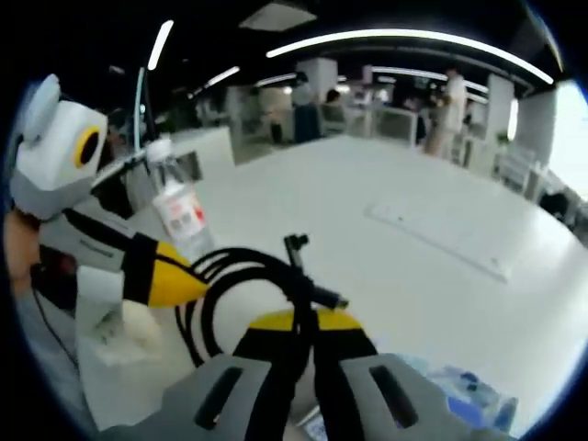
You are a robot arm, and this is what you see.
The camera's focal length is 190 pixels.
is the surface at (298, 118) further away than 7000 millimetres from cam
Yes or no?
No.
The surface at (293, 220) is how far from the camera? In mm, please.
Approx. 331 millimetres.
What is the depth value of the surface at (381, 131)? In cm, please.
Approx. 159.8 centimetres.
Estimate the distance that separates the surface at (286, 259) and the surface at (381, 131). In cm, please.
Approx. 179.3 centimetres.
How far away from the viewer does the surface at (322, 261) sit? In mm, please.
Approx. 252 millimetres.
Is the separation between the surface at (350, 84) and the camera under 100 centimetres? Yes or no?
No.
